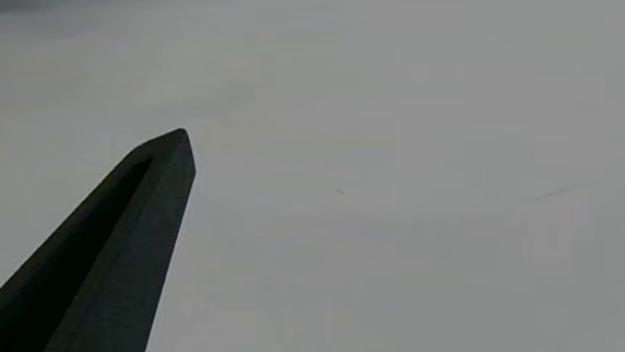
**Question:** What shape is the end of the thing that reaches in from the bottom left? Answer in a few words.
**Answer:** Tapered, with a blunt tip

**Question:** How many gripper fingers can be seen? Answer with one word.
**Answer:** One

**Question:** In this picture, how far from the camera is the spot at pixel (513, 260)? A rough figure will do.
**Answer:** around 27 centimeters

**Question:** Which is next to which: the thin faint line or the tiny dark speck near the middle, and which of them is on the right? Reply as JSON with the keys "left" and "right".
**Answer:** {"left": "tiny dark speck", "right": "thin faint line"}

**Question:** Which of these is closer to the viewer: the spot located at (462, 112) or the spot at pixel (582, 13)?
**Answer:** the spot located at (462, 112)

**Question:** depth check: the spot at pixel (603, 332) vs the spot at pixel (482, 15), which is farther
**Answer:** the spot at pixel (482, 15)

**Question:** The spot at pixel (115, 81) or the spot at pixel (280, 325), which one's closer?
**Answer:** the spot at pixel (280, 325)

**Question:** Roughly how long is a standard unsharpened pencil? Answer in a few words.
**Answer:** About 19 centimetres

